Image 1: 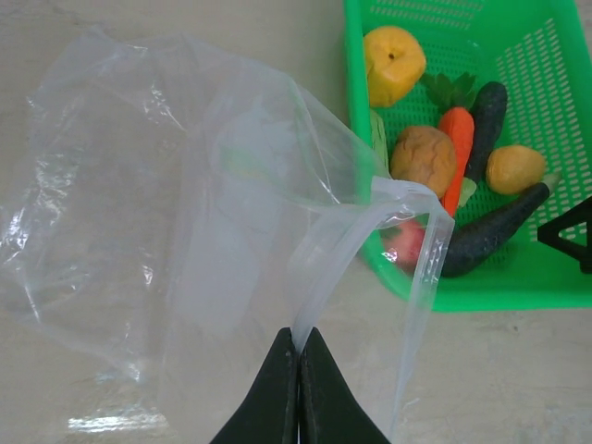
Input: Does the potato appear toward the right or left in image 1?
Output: right
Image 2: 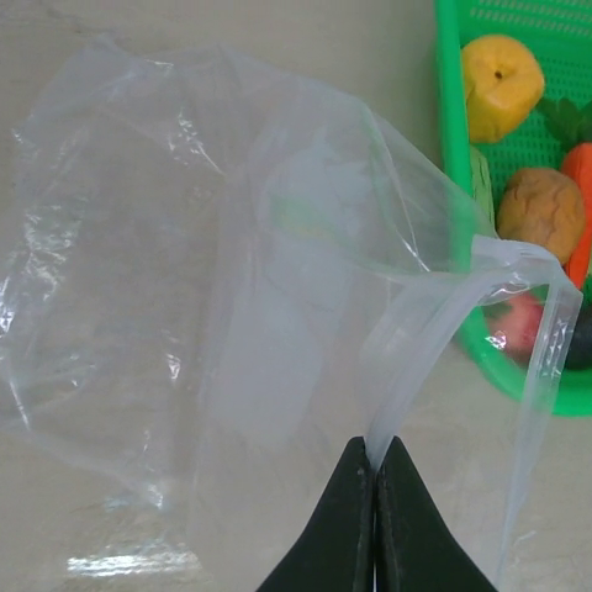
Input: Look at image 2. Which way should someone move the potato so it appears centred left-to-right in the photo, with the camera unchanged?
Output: left
